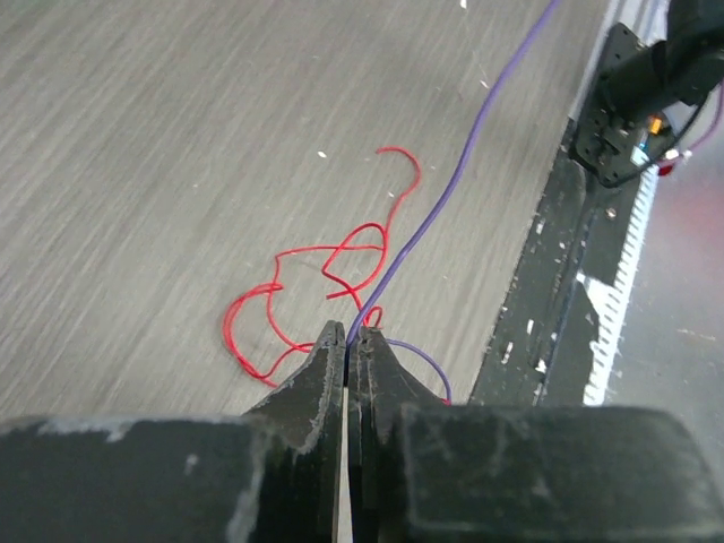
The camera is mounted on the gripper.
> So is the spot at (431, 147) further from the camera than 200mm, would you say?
yes
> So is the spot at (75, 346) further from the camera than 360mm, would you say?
no
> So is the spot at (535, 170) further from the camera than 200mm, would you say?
yes
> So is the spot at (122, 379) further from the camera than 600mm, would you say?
no
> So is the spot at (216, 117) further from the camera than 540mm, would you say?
no
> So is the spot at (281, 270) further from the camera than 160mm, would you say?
yes
